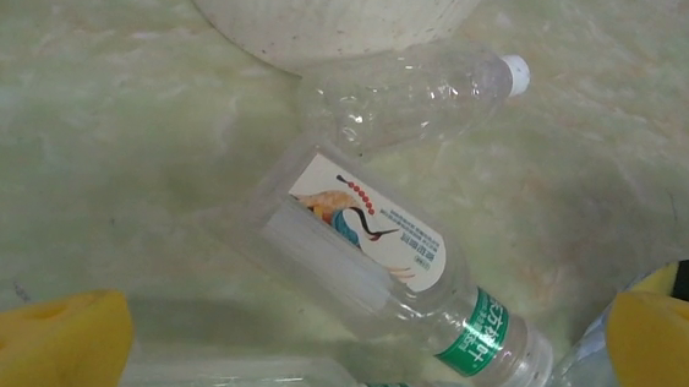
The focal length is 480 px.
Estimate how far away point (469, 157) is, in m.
0.336
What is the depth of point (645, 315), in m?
0.084
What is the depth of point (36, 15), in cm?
28.2
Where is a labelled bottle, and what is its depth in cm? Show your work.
Location: (326, 227)
Opposite edges: (262, 182), (545, 382)
Size in the image = √((545 − 262)² + (382 − 182)²) = 347 px
True size ≈ 16.0 cm
Depth = focal length × true size / size in the image = 480 × 16.0 / 347 = 22.1 cm
